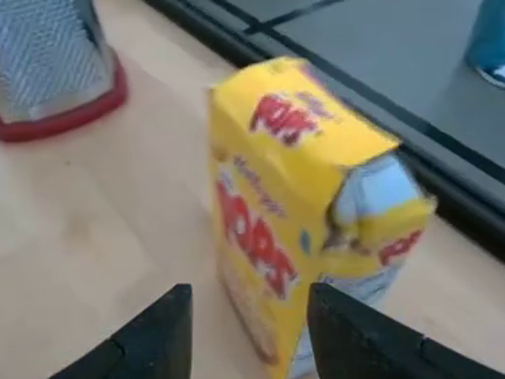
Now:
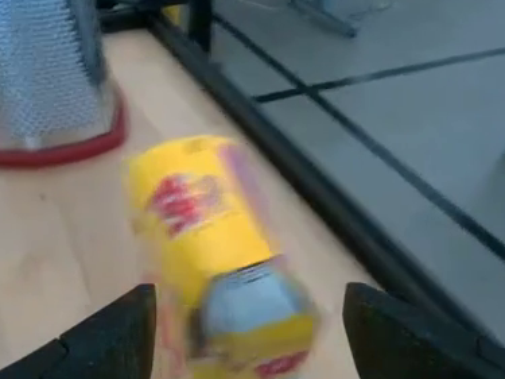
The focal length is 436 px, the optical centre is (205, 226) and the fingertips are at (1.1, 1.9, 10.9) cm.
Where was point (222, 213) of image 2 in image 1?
[333, 119]
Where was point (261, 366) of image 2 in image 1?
[387, 247]
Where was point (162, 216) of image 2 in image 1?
[270, 130]
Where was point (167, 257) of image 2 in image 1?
[291, 164]
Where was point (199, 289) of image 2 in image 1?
[335, 182]
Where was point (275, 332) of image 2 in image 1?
[402, 212]
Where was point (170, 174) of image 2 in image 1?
[266, 94]
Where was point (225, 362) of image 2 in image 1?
[354, 248]
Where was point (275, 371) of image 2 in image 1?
[395, 252]
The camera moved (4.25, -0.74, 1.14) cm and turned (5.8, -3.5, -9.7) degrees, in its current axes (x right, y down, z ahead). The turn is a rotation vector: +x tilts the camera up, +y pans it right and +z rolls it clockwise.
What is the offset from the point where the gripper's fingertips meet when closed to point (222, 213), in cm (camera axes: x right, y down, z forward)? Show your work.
Same point in image 1: (333, 119)
Lens distortion: small
With the camera's turn undone = (333, 119) rotated by (-5.8, 3.5, 9.7) degrees = (373, 188)
Shift in x = 373 − 222 = 151 px
Pixels from centre = 373 − 205 = 168 px
Depth = (focal length × move right − pixels from centre × move ahead) / shift = (436 × 4.25 − 168 × 1.14) / 151 = (1853 − 191.52) / 151 = 1661.48 / 151 = 11.0 cm
Right of the camera = (x − centre x) × depth / focal length = (222 − 205) × 11.0 / 436 = 0.4 cm
Down from the camera = (y − centre y) × depth / focal length = (213 − 226) × 11.0 / 436 = -0.3 cm
From the fingertips = (right, down, depth) − fingertips = (0.4, -0.3, 11.0) − (1.1, 1.9, 10.9) = (-0.7, -2.2, 0.1) cm
Would the fingertips close on that exact spot? no
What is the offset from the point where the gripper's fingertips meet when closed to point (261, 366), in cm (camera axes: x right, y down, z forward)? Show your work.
Same point in image 1: (387, 247)
Lens distortion: small
With the camera's turn undone = (387, 247) rotated by (-5.8, 3.5, 9.7) degrees = (412, 327)
Shift in x = 412 − 261 = 151 px
Pixels from centre = 412 − 205 = 207 px
Depth = (focal length × move right − pixels from centre × move ahead) / shift = (436 × 4.25 − 207 × 1.14) / 151 = (1853 − 235.98) / 151 = 1617.02 / 151 = 10.7 cm
Right of the camera = (x − centre x) × depth / focal length = (261 − 205) × 10.7 / 436 = 1.4 cm
Down from the camera = (y − centre y) × depth / focal length = (366 − 226) × 10.7 / 436 = 3.4 cm
From the fingertips = (right, down, depth) − fingertips = (1.4, 3.4, 10.7) − (1.1, 1.9, 10.9) = (0.3, 1.5, -0.2) cm
Would the fingertips close on that exact spot? maybe
